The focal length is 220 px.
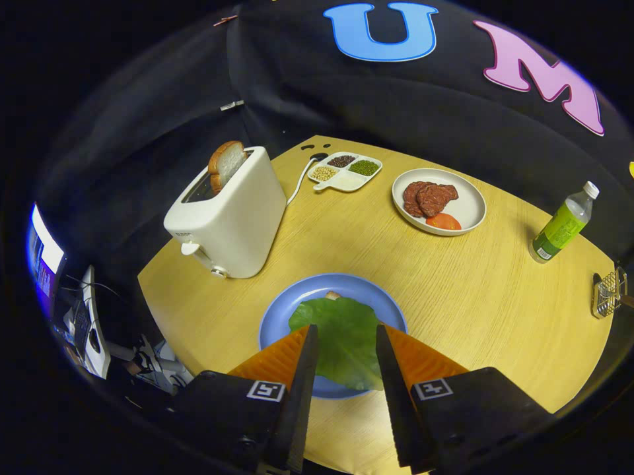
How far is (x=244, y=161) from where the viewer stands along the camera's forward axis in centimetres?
33.2

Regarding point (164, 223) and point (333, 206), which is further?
point (333, 206)

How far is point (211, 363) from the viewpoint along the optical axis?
0.276 metres

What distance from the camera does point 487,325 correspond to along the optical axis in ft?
0.726

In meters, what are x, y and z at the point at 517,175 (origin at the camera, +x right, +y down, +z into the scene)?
(0.498, -0.194, 0.351)

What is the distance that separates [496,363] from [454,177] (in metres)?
0.439

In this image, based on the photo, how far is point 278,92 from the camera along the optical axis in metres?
0.684

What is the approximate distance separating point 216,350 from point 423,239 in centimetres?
42.7

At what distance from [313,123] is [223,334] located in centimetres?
82.0

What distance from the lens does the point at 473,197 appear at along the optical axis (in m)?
0.367

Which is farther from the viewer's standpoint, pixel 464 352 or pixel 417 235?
pixel 417 235

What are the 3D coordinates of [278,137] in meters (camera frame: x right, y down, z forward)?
(-0.201, -0.547, 0.929)

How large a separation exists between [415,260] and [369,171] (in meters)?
0.273

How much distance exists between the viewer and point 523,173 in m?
0.332

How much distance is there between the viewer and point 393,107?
46.9cm

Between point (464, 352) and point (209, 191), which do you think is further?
point (209, 191)

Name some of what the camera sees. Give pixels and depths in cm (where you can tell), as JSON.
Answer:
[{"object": "blue plate", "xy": [277, 317], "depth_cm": 28.8}, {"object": "green leaf", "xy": [343, 343]}, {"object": "green bottle", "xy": [563, 224]}, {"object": "round wooden table", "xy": [482, 297], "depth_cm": 25.3}, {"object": "white toaster", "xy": [232, 218], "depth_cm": 29.2}, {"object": "small metal rack", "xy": [607, 293]}]

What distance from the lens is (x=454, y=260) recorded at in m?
0.308
